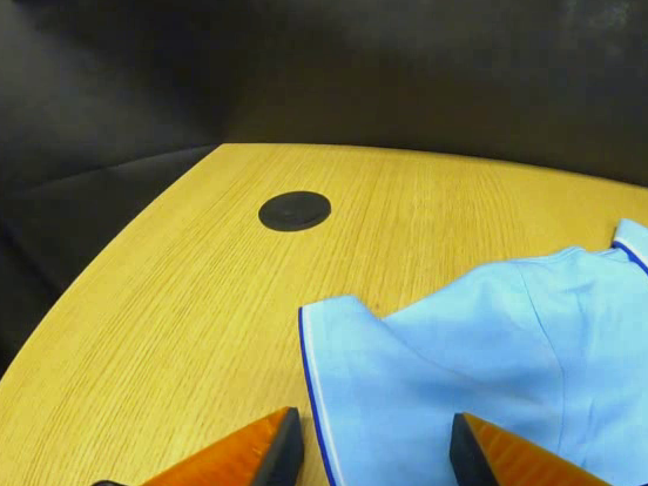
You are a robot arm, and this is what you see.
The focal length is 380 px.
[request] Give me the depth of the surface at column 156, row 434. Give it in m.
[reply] 0.129 metres
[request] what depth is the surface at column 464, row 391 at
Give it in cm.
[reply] 13.6 centimetres
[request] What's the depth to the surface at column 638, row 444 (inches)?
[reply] 3.9 inches
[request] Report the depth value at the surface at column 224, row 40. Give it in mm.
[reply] 292 millimetres
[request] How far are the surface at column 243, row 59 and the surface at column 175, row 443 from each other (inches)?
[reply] 13.3 inches
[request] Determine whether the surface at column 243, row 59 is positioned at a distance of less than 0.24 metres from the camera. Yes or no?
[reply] no
